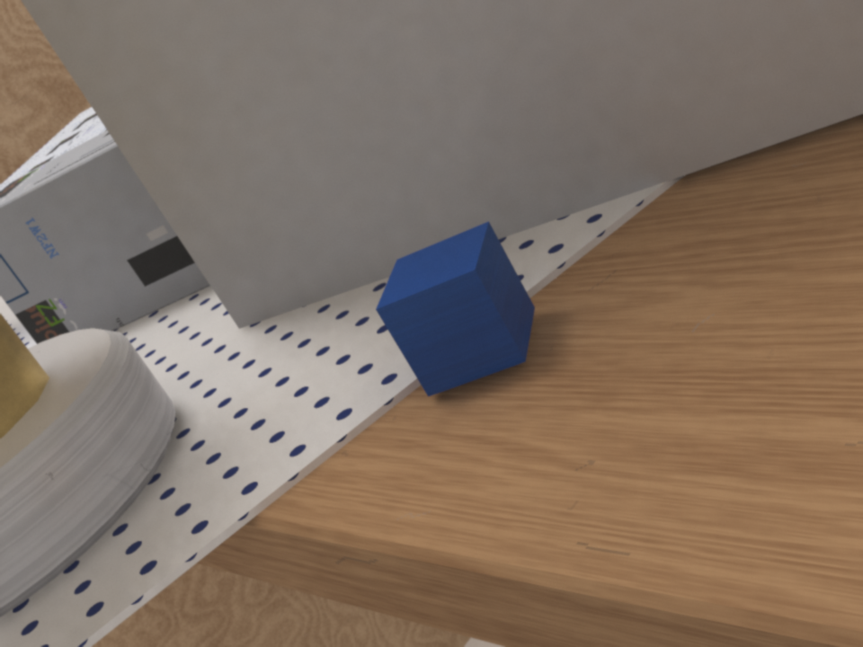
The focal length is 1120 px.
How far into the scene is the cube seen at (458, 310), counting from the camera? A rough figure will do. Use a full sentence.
The cube seen at (458, 310) lies at roughly 11 inches from the camera.

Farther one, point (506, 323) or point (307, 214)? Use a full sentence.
Given point (506, 323) and point (307, 214), the farther one from the lens is point (307, 214).

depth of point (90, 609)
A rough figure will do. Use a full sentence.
Judging by eye, point (90, 609) is 11 inches from the camera.

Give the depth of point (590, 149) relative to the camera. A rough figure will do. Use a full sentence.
Measured from the camera, point (590, 149) is 13 inches away.

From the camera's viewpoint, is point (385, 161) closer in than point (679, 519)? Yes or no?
no

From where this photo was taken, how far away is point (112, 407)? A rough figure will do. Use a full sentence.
Seen from the camera, point (112, 407) lies at a depth of 13 inches.

